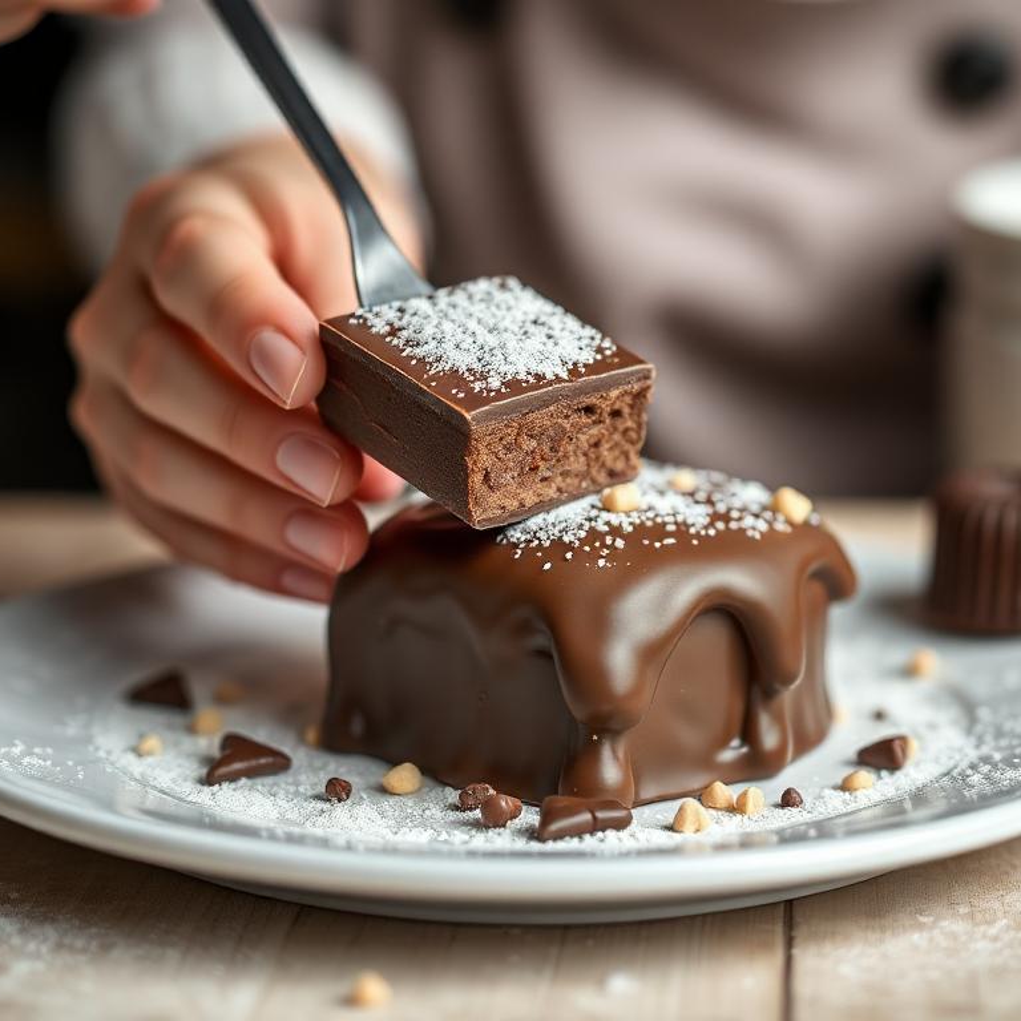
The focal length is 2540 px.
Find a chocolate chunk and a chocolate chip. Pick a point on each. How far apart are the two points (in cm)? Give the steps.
Chocolate chunk: pixel (485, 398), depth ≈ 41.9 cm
Chocolate chip: pixel (580, 816), depth ≈ 41.4 cm
Gap in the image plane ≈ 7.0 cm
Depth gap = 41.9 − 41.4 = 0.5 cm
Distance = √(gap in the image plane² + depth gap²) = √(7.0² + 0.5²) = 7.0 cm
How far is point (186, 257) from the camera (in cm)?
46.7
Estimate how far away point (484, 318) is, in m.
0.443
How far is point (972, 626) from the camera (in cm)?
51.7
